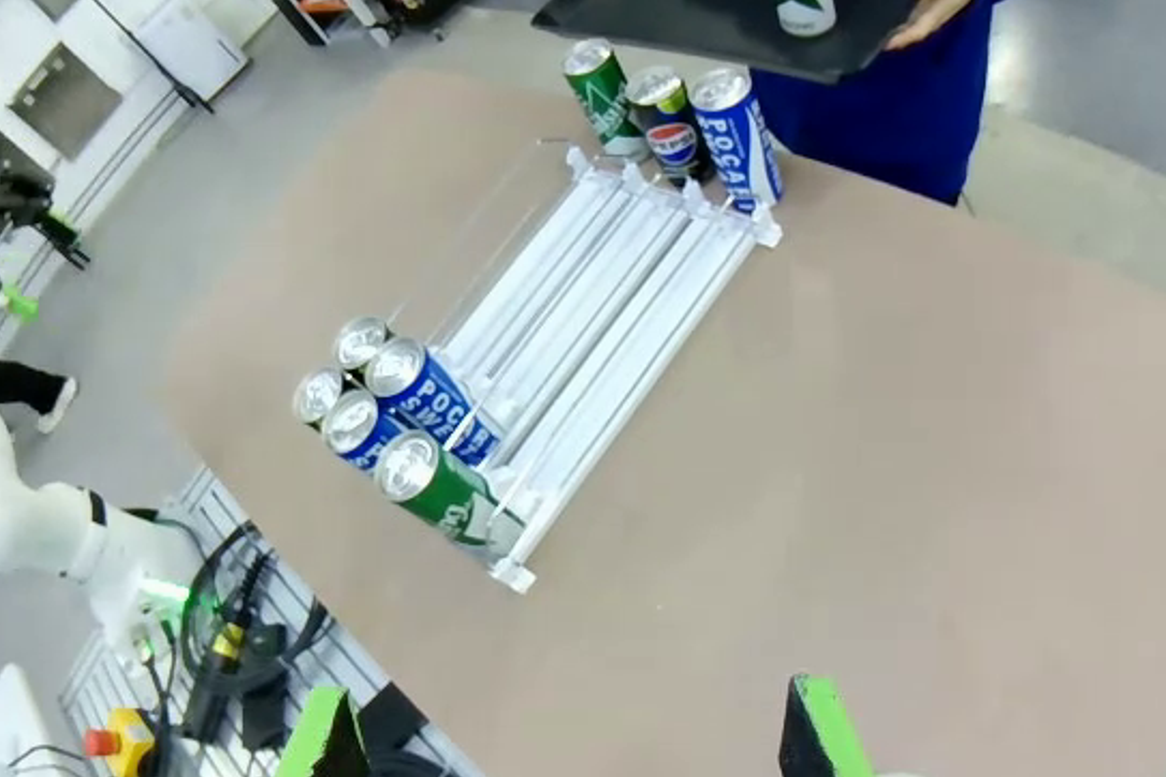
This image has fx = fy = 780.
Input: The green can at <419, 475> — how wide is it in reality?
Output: The real width of the green can at <419, 475> is roughly 48mm.
